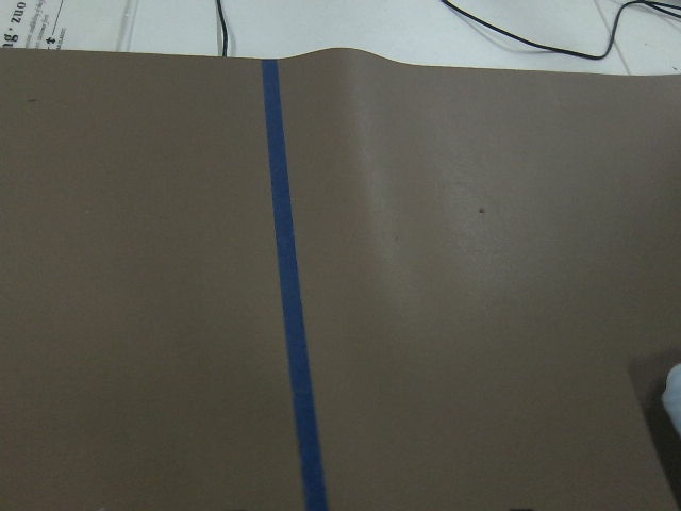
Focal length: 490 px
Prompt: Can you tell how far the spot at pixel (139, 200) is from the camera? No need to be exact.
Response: ~26 cm

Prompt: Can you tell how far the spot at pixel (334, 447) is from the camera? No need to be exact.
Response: ~23 cm

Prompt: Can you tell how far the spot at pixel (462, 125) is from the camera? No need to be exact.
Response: ~33 cm

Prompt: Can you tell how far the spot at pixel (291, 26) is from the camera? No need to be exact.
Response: ~48 cm

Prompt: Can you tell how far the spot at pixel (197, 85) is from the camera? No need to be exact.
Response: ~30 cm

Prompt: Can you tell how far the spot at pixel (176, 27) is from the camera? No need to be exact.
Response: ~46 cm

